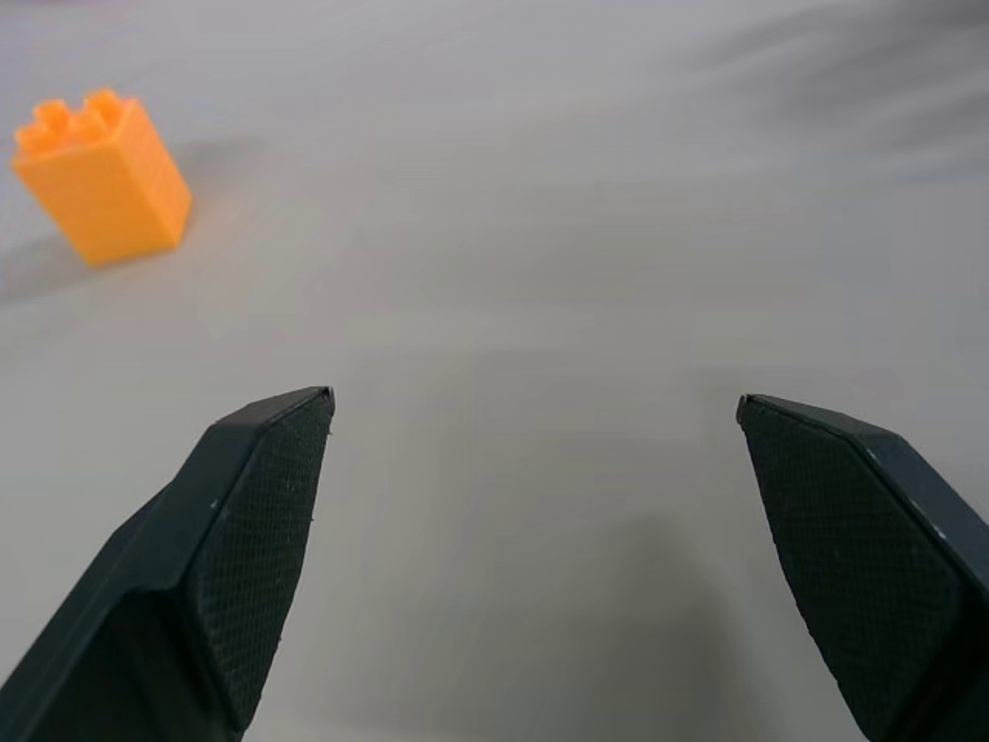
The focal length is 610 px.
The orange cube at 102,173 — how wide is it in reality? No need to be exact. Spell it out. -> Two inches.
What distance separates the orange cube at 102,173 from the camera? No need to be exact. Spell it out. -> Eight inches.
